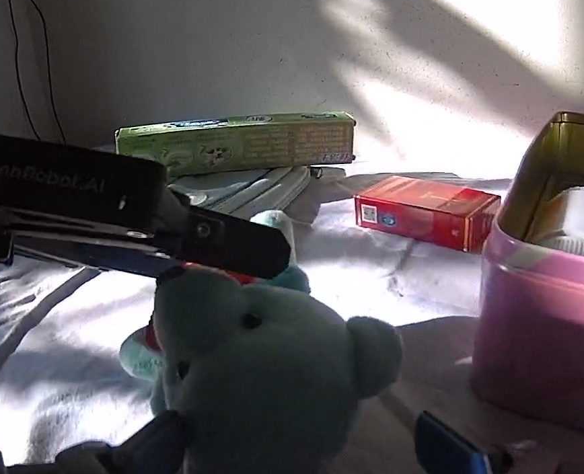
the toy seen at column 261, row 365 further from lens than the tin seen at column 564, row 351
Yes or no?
no

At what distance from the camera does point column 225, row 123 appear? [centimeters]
Somewhere near 41.8cm.

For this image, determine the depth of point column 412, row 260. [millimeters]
307mm or so.

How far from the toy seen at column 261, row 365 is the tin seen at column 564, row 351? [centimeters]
roughly 11.1cm

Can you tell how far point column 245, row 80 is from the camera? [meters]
That's 0.590m.

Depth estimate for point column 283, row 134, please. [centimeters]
42.7cm from the camera.

